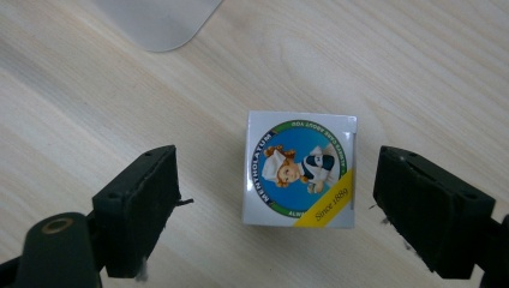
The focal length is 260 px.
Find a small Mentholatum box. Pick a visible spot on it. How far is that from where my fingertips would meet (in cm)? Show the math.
Where the fingertips would meet: at (274, 158), depth ≈ 11.2 cm
Small Mentholatum box: at (299, 174), depth ≈ 10.0 cm
Forward = object depth - fingertip depth = 10.0 - 11.2 = -1.2 cm
Right of the fingertips ≈ 0.9 cm
Down from the fingertips ≈ 0.5 cm
Total distance = sqrt(forward^2 + right^2 + down^2) = sqrt((-1.2)^2 + 0.9^2 + 0.5^2) = 1.6 cm
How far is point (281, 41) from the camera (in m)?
0.171
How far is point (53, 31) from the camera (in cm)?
16.5
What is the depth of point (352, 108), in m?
0.170
